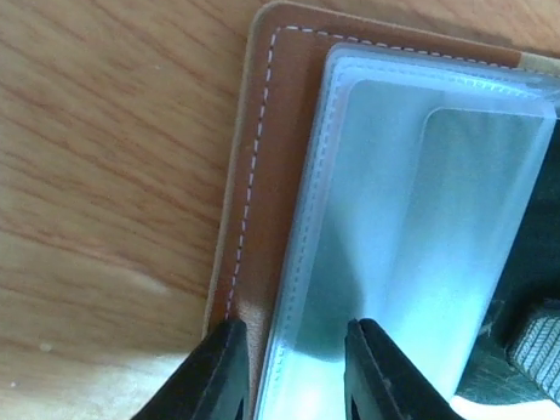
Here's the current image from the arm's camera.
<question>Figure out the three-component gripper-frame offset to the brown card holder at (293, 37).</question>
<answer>0.0 in left, 2.3 in up, 0.5 in forward</answer>
